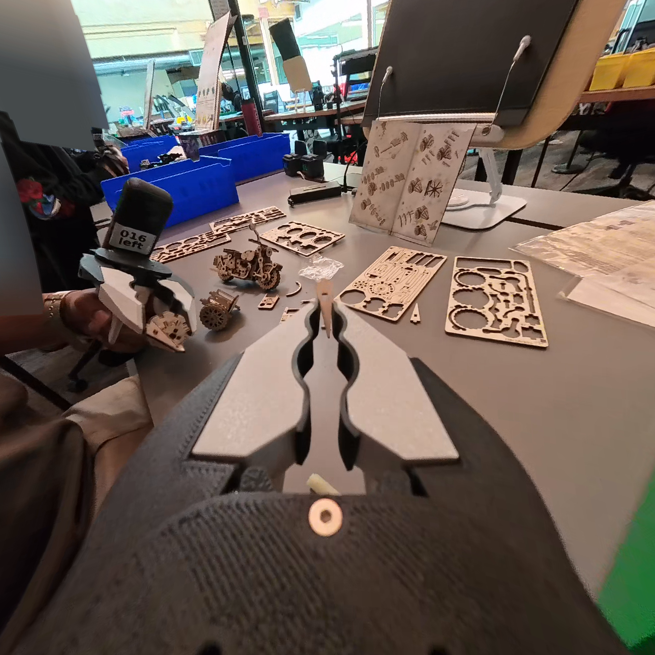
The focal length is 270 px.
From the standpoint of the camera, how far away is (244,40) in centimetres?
139.3

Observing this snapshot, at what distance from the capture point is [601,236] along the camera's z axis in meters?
0.387

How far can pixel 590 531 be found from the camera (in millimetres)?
158

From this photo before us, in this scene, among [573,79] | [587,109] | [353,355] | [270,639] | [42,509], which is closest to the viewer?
[270,639]

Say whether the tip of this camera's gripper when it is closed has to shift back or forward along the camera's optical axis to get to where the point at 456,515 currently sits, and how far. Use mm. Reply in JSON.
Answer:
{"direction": "back", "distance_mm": 102}

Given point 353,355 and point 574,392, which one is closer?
point 353,355

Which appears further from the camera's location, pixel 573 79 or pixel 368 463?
pixel 573 79

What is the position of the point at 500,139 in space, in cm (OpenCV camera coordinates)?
(22.7, -24.7, 36.0)

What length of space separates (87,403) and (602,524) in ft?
1.863

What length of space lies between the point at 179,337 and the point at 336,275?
0.238 metres

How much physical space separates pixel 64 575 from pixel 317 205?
68.5 cm

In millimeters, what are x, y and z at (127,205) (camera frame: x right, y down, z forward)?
(-209, -127, 287)

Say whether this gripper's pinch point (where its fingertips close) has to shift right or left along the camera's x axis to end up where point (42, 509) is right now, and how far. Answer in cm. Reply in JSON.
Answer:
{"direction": "left", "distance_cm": 23.6}

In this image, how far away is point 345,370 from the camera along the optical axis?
0.362 ft

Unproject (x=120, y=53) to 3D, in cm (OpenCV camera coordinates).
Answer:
(-320.2, -425.0, 426.0)

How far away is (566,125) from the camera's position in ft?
4.420

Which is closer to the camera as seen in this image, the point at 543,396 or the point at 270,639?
the point at 270,639

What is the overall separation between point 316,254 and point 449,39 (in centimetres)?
35.1

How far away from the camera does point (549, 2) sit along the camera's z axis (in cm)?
30.6

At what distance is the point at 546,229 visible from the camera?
1.409 feet

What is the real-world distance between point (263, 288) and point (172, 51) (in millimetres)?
6571

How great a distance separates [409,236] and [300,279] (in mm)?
198

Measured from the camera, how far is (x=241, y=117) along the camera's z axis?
137.82 inches

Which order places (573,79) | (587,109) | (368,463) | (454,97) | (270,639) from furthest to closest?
(587,109) > (454,97) > (573,79) > (368,463) > (270,639)

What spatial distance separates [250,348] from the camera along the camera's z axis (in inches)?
3.87

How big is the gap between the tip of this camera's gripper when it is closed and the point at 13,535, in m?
0.290

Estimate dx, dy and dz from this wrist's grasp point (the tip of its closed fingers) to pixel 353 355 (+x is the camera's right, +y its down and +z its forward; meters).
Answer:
(0.009, 0.024, -0.055)
